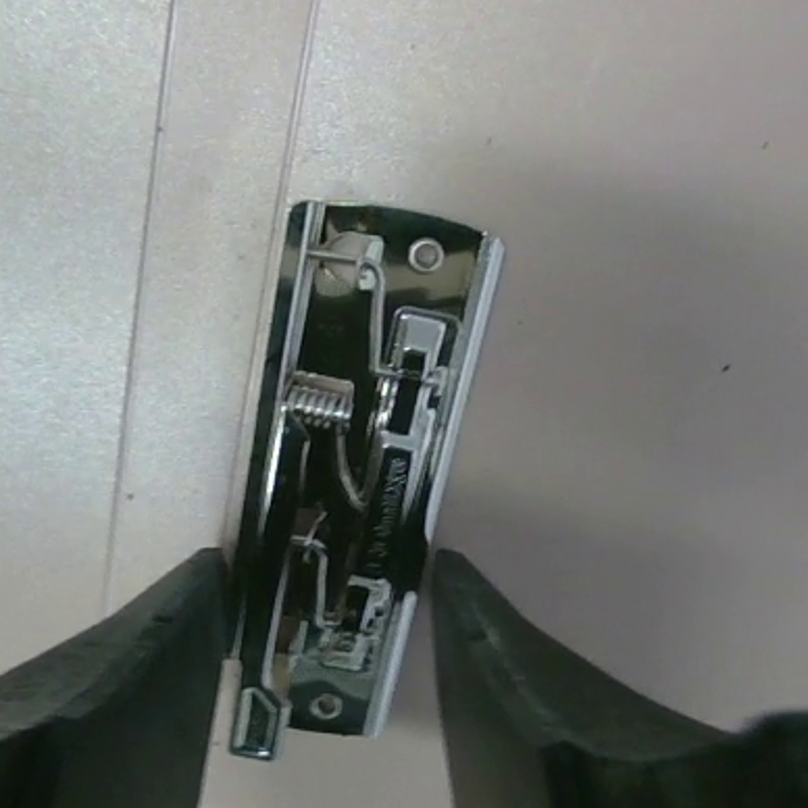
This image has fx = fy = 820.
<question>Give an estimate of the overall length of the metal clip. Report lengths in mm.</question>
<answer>94 mm</answer>
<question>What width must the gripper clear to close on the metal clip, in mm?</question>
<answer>32 mm</answer>
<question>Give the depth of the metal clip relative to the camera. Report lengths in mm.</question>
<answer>130 mm</answer>
